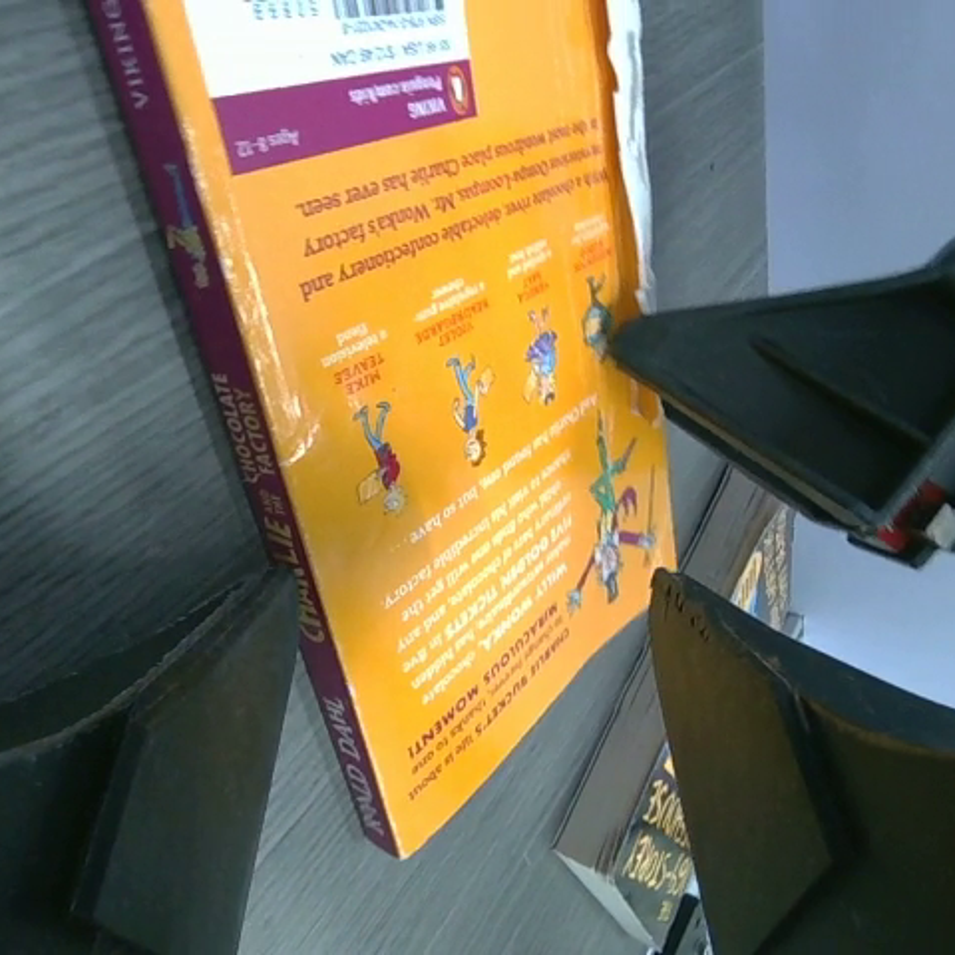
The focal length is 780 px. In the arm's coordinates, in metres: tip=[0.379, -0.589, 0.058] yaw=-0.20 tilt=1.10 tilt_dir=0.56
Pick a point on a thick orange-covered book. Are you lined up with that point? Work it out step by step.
Thick orange-covered book: pixel (396, 184)
Where the gripper would land if lowered straight down: (407, 562)
Error right in the image ~ -0.006 m
Error up in the image ~ 0.071 m
Image right, in the arm's axes = (cos(yaw), sin(yaw)) = (cos(-0.20), sin(-0.20)) = (0.980, -0.199)
Image up, in the arm's axes = (-sin(yaw), cos(yaw)) = (0.199, 0.980)
Move = error right * image right + error up * image up = -0.006 * (0.980, -0.199) + 0.071 * (0.199, 0.980) = (0.008, 0.071) m
Target = tip + move = (0.379, -0.589) + (0.008, 0.071) = (0.387, -0.518) m
Distance to move = sqrt(0.008**2 + 0.071**2) = 0.071 m
Lined up (within 0.02 m)? 0.071 >= 0.02, so no
